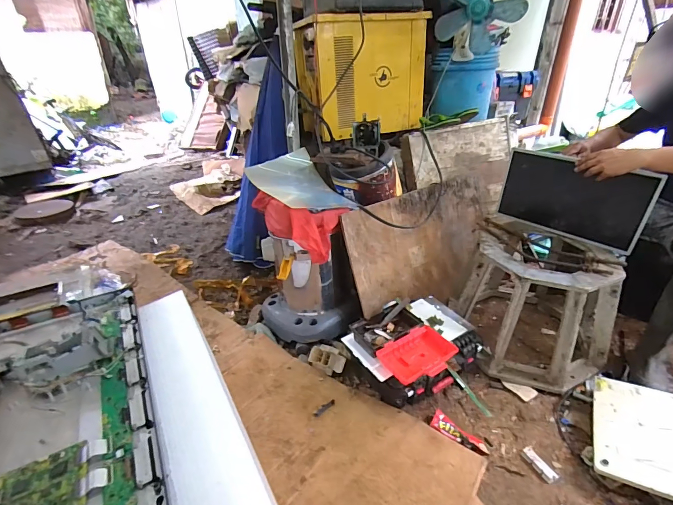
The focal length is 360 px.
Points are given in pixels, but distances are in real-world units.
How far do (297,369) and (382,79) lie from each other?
118.2 cm

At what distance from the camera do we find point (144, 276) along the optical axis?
164.2 cm

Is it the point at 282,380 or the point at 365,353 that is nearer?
the point at 365,353

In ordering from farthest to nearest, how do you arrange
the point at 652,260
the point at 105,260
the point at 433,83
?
the point at 105,260 → the point at 433,83 → the point at 652,260

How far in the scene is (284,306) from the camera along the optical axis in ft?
4.55

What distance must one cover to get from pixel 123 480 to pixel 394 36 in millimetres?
1590

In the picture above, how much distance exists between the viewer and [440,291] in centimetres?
143.9

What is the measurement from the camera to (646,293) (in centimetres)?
139.7

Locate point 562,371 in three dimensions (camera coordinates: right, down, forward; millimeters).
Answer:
(669, 352, 1071)

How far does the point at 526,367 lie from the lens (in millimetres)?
1144

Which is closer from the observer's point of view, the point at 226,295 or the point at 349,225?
the point at 349,225

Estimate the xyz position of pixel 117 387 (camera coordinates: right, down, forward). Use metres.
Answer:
(-0.438, 0.270, 0.721)

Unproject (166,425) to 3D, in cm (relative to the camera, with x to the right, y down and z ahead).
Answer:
(-30.6, 31.1, 64.8)

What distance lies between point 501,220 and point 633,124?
0.56 metres

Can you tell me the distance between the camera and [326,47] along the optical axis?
135.7 cm

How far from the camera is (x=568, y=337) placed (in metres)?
1.03

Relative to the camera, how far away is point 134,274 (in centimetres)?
162.7

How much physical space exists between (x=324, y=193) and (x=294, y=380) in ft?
2.23

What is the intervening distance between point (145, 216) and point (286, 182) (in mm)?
1303

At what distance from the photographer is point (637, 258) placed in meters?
1.41

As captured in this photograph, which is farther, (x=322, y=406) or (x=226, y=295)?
(x=226, y=295)

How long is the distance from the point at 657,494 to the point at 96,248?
231.4cm

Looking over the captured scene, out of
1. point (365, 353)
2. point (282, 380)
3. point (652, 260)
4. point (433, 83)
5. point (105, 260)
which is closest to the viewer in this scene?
point (365, 353)
